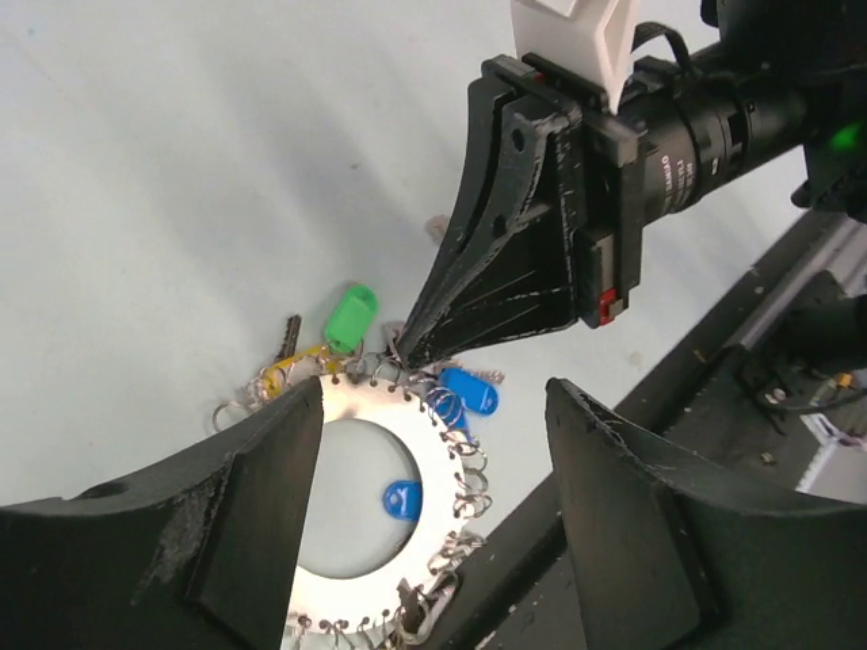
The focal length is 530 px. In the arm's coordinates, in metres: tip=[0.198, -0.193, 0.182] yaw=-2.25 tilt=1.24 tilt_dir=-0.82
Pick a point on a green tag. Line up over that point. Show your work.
Green tag: at (350, 314)
Where the gripper would land: (319, 452)
Error right in the picture ≈ 0.012 m
Error up in the picture ≈ 0.081 m
Picture right, in the arm's axes = (cos(yaw), sin(yaw)) = (cos(-2.25), sin(-2.25)) = (-0.628, -0.778)
Picture up, in the arm's axes = (-sin(yaw), cos(yaw)) = (0.778, -0.628)
Move = error right × picture right + error up × picture up = 0.012 × (-0.628, -0.778) + 0.081 × (0.778, -0.628) = (0.055, -0.060) m
New position = tip + move = (0.198, -0.193) + (0.055, -0.060) = (0.253, -0.253) m
Distance to move = √(0.055² + (-0.060)²) = 0.081 m
Already lined up (within 0.02 m)? 0.081 ≥ 0.02, so no
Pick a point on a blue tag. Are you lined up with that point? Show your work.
Blue tag: at (469, 390)
Where the gripper would land: (319, 452)
Error right in the picture ≈ 0.094 m
Error up in the picture ≈ 0.043 m
Picture right, in the arm's axes = (cos(yaw), sin(yaw)) = (cos(-2.25), sin(-2.25)) = (-0.628, -0.778)
Picture up, in the arm's axes = (-sin(yaw), cos(yaw)) = (0.778, -0.628)
Move = error right × picture right + error up × picture up = 0.094 × (-0.628, -0.778) + 0.043 × (0.778, -0.628) = (-0.026, -0.100) m
New position = tip + move = (0.198, -0.193) + (-0.026, -0.100) = (0.172, -0.293) m
Distance to move = √((-0.026)² + (-0.100)²) = 0.103 m
Lined up (within 0.02 m)? 0.103 ≥ 0.02, so no
